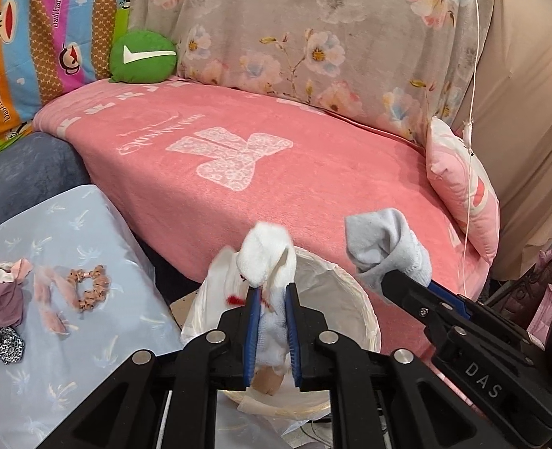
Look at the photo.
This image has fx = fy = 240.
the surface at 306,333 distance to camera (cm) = 8.2
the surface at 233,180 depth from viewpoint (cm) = 43.2
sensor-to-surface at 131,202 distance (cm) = 49.1
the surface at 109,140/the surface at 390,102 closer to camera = surface at 109,140
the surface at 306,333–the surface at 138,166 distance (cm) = 47.6
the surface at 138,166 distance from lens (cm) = 42.7
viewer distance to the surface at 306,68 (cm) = 77.8
